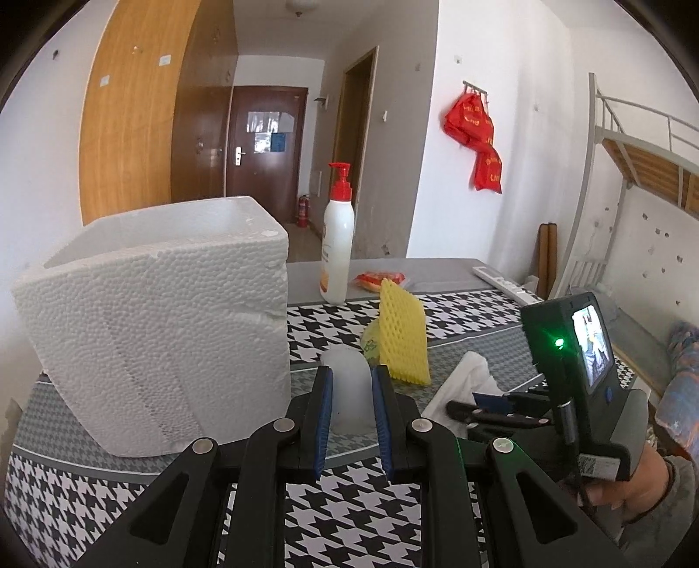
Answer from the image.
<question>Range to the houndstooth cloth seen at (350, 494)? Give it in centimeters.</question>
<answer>16.2 cm</answer>
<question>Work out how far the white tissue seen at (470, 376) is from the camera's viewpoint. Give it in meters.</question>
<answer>0.252 m</answer>
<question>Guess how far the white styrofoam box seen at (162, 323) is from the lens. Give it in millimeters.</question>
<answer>112 mm</answer>
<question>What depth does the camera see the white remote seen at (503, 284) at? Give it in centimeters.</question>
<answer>51.3 cm</answer>
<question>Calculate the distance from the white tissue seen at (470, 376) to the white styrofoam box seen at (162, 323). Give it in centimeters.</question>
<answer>26.7 cm</answer>
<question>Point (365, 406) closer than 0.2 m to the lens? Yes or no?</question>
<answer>yes</answer>
